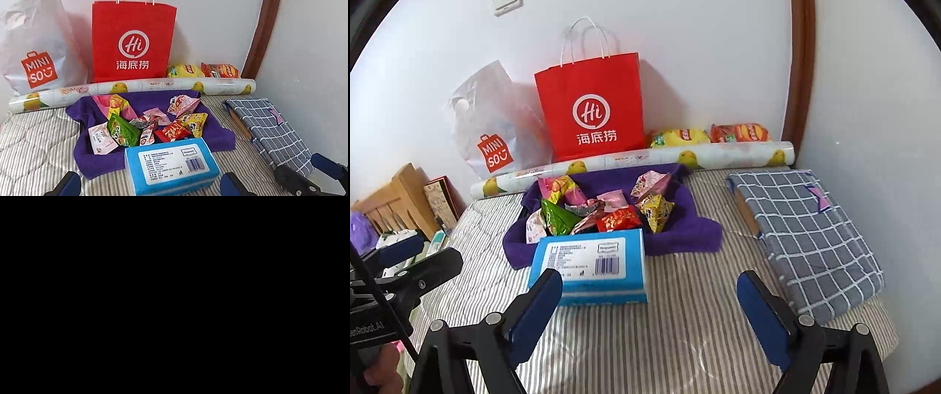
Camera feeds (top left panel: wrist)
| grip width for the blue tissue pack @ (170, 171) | 4 inches. |
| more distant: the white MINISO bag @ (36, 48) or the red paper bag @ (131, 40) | The red paper bag. |
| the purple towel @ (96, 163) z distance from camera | 12 inches. |
